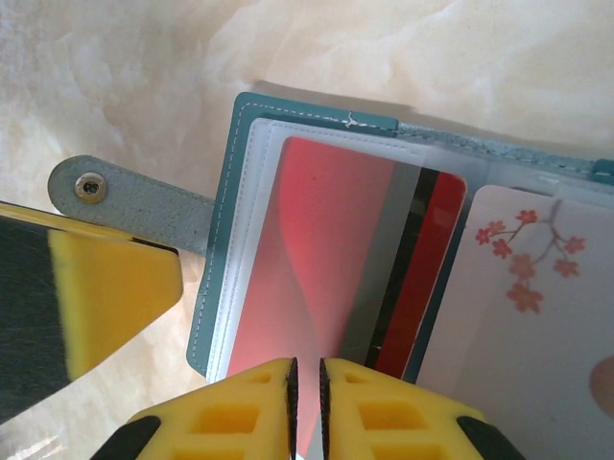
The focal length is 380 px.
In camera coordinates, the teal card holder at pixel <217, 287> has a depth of 13.2 centimeters.
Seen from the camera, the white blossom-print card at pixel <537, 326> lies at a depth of 7.3 centimeters.
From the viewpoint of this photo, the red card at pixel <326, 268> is 10.1 centimeters away.
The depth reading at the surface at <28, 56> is 24.0 centimeters.
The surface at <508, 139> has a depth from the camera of 8.6 centimeters.
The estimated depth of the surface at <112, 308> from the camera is 9.4 centimeters.
